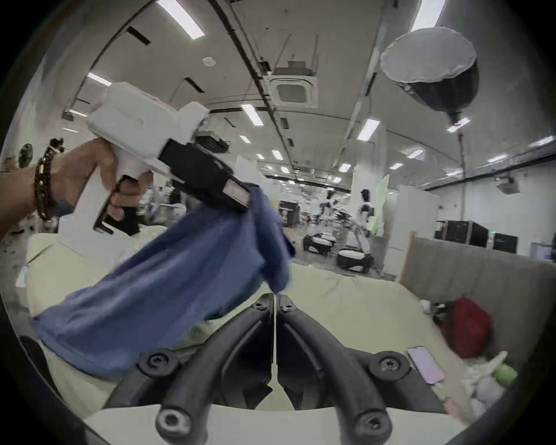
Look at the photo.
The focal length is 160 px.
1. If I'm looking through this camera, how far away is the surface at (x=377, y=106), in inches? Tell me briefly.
Seen from the camera, the surface at (x=377, y=106) lies at a depth of 151.1 inches.
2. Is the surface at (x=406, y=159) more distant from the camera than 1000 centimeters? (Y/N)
N
